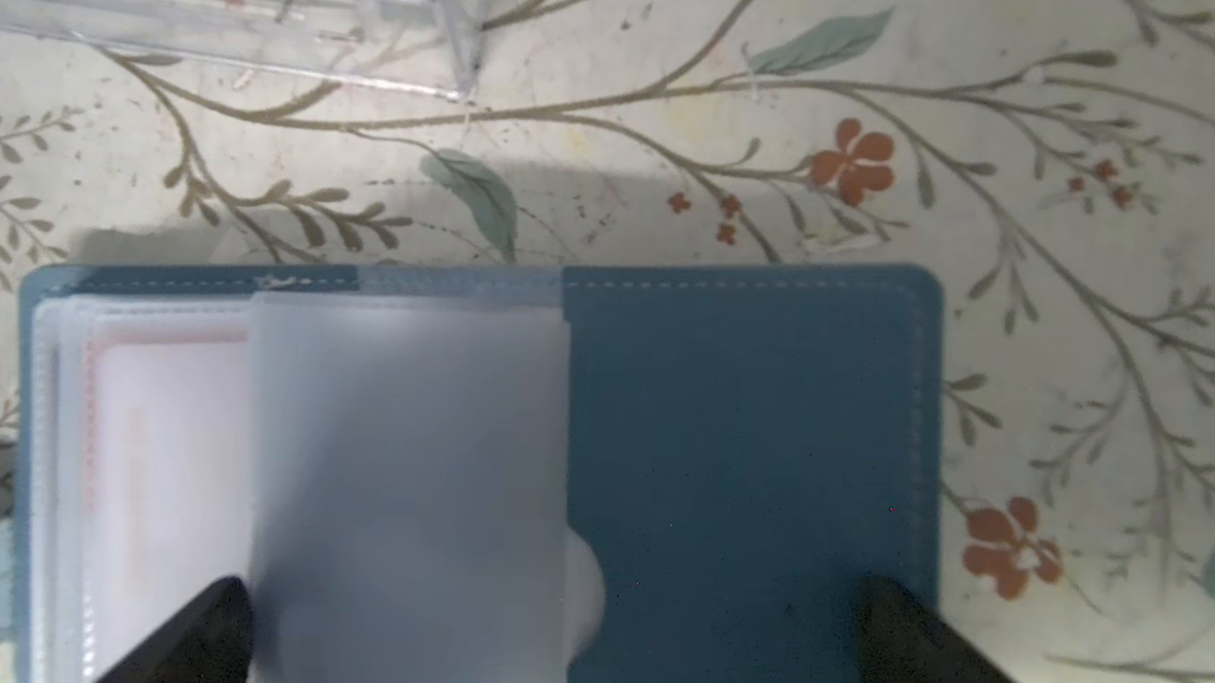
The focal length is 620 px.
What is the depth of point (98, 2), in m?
0.121
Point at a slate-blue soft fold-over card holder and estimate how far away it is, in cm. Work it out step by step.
Location: (755, 384)
Opposite edges: (593, 547), (935, 546)
Size in the image = √((935 − 593)² + (547 − 546)²) = 342 px
Actual size ≈ 6.0 cm
Distance = focal length × actual size / size in the image = 620 × 6.0 / 342 = 10.9 cm
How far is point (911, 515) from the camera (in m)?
0.107
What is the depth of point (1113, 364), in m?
0.120
